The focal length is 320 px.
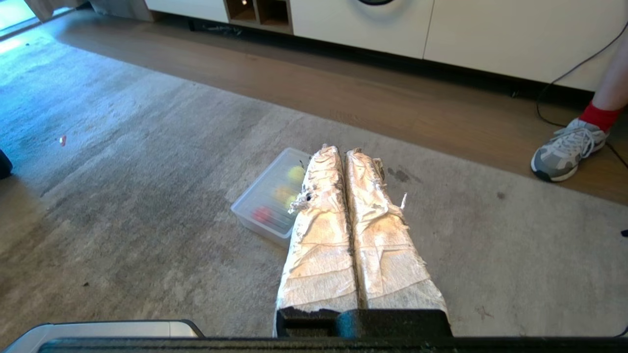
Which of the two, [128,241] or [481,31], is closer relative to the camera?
[128,241]

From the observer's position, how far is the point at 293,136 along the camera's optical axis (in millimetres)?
1097

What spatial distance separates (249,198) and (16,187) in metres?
0.806

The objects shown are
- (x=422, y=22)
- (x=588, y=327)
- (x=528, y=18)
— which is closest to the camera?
(x=588, y=327)

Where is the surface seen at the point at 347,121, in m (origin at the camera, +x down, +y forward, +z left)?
(-0.203, 1.142, -0.116)

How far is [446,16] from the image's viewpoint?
1059 millimetres

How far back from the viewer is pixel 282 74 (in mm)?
1396

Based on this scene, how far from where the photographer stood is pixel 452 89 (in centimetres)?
124.3

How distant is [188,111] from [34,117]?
0.644 meters

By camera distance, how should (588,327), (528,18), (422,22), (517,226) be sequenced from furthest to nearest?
(422,22)
(528,18)
(517,226)
(588,327)

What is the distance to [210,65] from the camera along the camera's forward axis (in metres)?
1.488

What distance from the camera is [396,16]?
113.4 centimetres

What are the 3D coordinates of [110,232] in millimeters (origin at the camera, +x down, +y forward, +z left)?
(150, 868, 567)

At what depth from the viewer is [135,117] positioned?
1229 mm

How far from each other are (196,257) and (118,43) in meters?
1.525

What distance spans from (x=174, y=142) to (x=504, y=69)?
1.188 meters

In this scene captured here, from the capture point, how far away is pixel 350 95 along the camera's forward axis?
4.116ft

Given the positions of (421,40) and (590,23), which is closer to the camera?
(590,23)

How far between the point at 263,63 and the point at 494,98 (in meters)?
0.995

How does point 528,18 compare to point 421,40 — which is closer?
point 528,18

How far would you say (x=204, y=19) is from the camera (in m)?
1.605

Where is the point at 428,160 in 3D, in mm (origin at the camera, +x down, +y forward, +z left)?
(-55, 986, -355)

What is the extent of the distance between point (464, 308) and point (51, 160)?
135.0 cm
